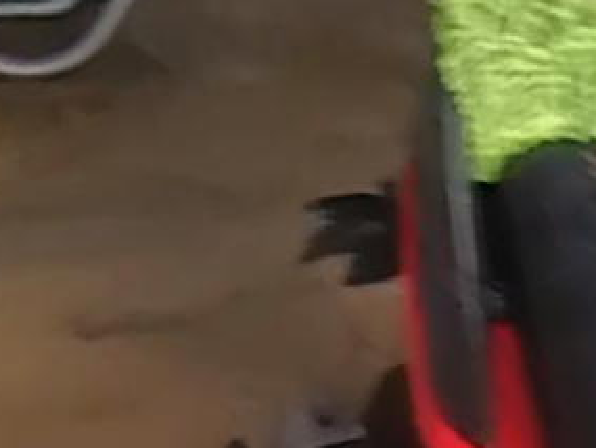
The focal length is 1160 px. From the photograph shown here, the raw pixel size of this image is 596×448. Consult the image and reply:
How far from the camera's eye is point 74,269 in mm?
2026

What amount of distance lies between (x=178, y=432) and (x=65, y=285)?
0.37m

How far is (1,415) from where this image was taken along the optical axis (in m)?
1.78

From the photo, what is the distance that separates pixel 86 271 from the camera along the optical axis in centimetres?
201.3

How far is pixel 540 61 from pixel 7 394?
1136 mm

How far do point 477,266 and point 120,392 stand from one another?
1.06 meters

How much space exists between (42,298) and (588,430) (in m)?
1.33

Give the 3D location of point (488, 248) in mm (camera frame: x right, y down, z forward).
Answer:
(147, 19, 902)

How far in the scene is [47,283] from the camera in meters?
2.01

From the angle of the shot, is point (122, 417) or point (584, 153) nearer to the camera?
point (584, 153)

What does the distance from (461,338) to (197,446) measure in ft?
3.17

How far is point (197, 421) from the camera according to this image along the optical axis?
1.80 metres

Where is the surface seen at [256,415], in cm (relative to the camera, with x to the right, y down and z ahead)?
(-6.6, 30.1, 182.9)

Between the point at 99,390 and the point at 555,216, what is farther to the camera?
the point at 99,390

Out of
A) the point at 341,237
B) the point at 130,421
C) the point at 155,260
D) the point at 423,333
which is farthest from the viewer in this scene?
the point at 155,260

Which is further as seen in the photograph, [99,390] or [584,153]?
[99,390]

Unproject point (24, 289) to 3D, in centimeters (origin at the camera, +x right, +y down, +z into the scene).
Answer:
(-47.5, 11.4, 201.0)

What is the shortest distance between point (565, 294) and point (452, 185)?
118 millimetres

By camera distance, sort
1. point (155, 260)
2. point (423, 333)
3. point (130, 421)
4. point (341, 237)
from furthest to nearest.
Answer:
point (155, 260) → point (130, 421) → point (341, 237) → point (423, 333)

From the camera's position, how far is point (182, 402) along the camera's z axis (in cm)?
183.6

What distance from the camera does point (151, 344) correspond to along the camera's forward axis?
6.233ft

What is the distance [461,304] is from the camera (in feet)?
2.90

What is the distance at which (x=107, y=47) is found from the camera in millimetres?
2397
